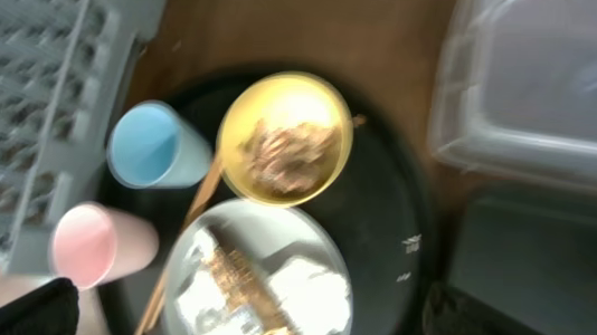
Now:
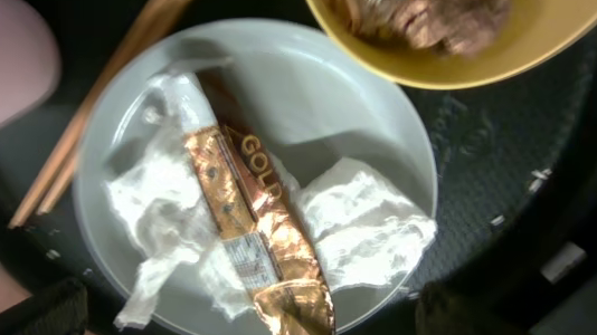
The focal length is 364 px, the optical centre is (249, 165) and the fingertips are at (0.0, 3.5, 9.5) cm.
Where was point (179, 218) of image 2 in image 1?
[215, 315]
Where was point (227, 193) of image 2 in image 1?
[228, 283]
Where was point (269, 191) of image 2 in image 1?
[246, 276]
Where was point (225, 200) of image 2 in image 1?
[226, 284]
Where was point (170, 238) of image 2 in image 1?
[210, 326]
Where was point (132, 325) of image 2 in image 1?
out of view
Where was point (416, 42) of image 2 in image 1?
[285, 190]
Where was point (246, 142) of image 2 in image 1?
[233, 253]
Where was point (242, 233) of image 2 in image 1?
[240, 304]
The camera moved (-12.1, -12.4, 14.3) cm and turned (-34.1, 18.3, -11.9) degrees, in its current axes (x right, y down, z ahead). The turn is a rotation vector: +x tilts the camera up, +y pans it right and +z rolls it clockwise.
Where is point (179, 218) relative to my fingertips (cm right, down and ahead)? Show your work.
Same point in image 1: (215, 315)
Lens distortion: small
Without the rotation = (215, 315) rotated by (34.1, -18.3, 11.9) degrees = (83, 69)
Shift in y = 69 - 218 = -149 px
Pixels from centre = 69 - 165 = -96 px
Depth = (focal length · move down - pixels from centre · move ahead) / shift = (364 · (-12.4) - (-96) · 14.3) / (-149) = (-4513.6 - (-1372.8)) / (-149) = -3140.8 / (-149) = 21.1 cm
Right of the camera = (x - centre x) · depth / focal length = (179 - 249) · 21.1 / 364 = -4.1 cm
Down from the camera = (y - centre y) · depth / focal length = (218 - 165) · 21.1 / 364 = 3.1 cm
From the fingertips = (right, down, depth) - fingertips = (-4.1, 3.1, 21.1) - (0.0, 3.5, 9.5) = (-4.1, -0.4, 11.6) cm
Between the fingers? no
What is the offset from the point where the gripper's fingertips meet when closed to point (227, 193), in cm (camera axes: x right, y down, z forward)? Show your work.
Same point in image 1: (228, 283)
Lens distortion: small
Without the rotation = (228, 283) rotated by (34.1, -18.3, 11.9) degrees = (100, 39)
Shift in y = 39 - 193 = -154 px
Pixels from centre = 39 - 165 = -126 px
Depth = (focal length · move down - pixels from centre · move ahead) / shift = (364 · (-12.4) - (-126) · 14.3) / (-154) = (-4513.6 - (-1801.8)) / (-154) = -2711.8 / (-154) = 17.6 cm
Right of the camera = (x - centre x) · depth / focal length = (227 - 249) · 17.6 / 364 = -1.1 cm
Down from the camera = (y - centre y) · depth / focal length = (193 - 165) · 17.6 / 364 = 1.4 cm
From the fingertips = (right, down, depth) - fingertips = (-1.1, 1.4, 17.6) - (0.0, 3.5, 9.5) = (-1.1, -2.1, 8.1) cm
Between the fingers? no
